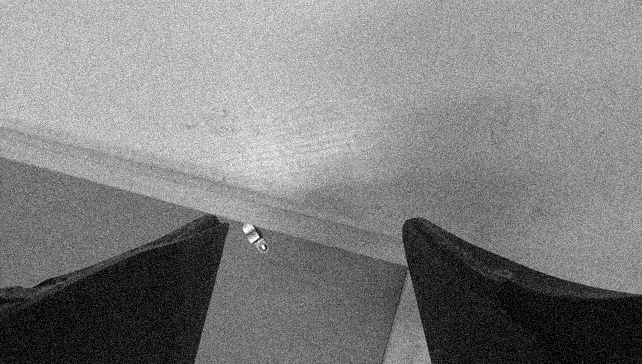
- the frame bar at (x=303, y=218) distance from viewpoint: 198 millimeters
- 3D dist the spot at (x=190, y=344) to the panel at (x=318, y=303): 110 millimeters
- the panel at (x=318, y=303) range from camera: 212 millimeters
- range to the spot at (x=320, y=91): 204 millimeters
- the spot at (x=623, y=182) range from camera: 179 millimeters
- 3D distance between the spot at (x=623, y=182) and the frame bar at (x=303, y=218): 180 millimeters
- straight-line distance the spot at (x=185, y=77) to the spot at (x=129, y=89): 45 millimeters
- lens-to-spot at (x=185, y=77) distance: 220 millimeters
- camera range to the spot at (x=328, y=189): 210 millimeters
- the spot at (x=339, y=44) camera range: 199 millimeters
